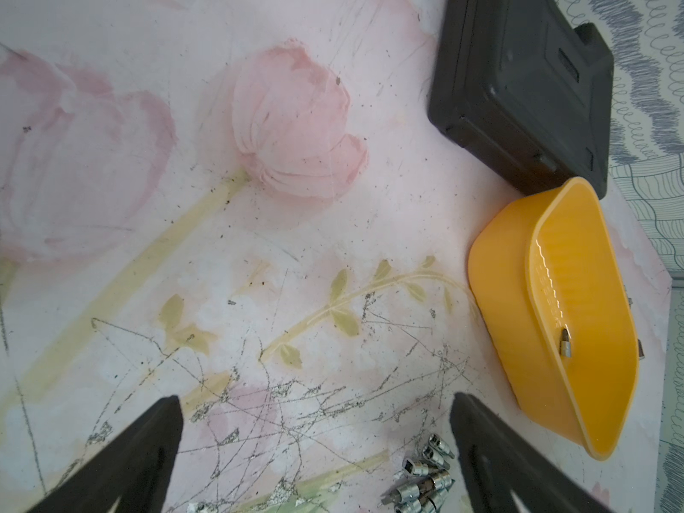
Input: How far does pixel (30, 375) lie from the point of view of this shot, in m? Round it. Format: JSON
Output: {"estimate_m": 0.12}
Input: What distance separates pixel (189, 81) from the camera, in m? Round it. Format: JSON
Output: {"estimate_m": 0.17}
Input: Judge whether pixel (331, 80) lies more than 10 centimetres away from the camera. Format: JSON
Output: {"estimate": true}
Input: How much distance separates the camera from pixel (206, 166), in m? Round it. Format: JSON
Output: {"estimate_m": 0.17}
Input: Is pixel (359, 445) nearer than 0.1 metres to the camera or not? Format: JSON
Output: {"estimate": false}
